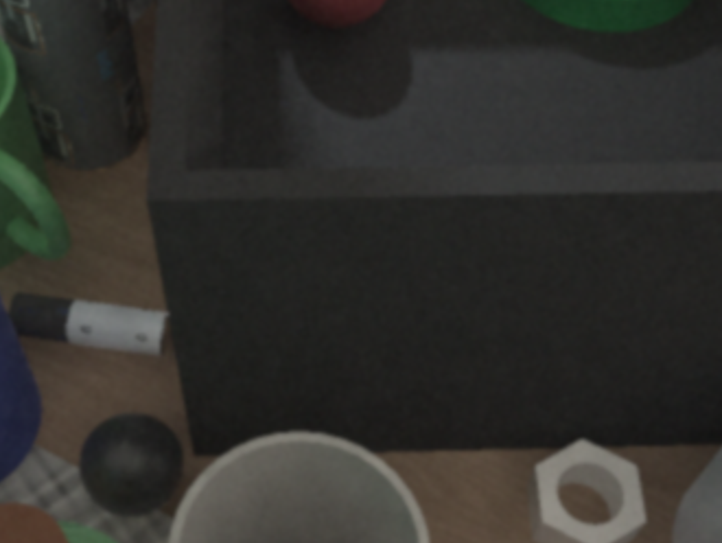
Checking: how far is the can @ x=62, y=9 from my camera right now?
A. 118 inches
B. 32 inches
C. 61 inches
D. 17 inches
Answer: D
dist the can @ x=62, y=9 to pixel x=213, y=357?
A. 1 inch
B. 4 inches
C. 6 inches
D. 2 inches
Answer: C
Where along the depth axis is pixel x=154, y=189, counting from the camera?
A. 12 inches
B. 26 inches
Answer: A
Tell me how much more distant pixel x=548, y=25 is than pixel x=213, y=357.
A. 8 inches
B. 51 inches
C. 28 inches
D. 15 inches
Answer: A
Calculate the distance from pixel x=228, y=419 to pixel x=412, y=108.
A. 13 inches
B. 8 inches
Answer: B
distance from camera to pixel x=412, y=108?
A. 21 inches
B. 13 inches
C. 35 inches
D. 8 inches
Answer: A
